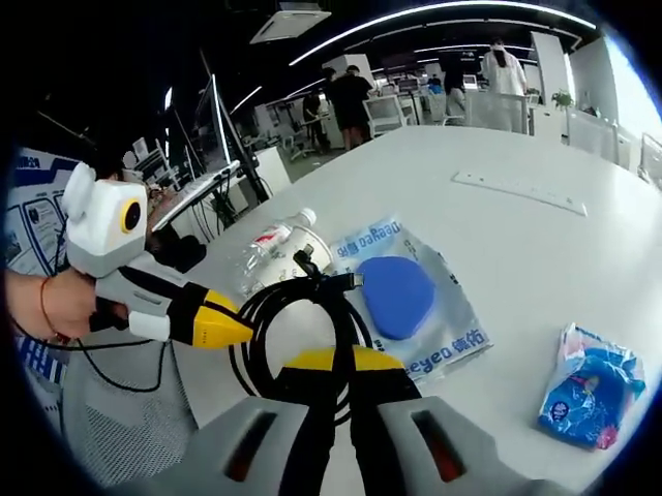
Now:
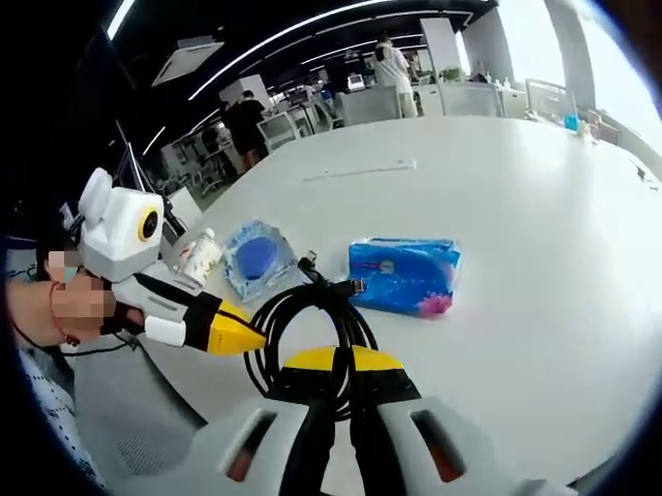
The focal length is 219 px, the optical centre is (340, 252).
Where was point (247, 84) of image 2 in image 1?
[353, 61]
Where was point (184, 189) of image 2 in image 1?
[273, 149]
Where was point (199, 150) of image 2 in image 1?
[293, 116]
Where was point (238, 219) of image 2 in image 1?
[353, 207]
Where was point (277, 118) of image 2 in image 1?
[384, 100]
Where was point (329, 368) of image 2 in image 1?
on the gripper
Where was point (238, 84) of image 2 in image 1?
[343, 59]
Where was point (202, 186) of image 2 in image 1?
[292, 151]
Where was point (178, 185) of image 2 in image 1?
[267, 145]
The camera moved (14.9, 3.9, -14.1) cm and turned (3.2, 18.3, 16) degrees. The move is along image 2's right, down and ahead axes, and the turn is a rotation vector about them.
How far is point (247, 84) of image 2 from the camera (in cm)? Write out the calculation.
Same point in image 1: (353, 61)
Lens distortion: too large to triangulate
Estimated depth ≈ 384.5 cm
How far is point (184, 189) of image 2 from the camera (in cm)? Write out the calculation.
Same point in image 1: (273, 149)
Lens distortion: too large to triangulate
Estimated depth ≈ 166.2 cm
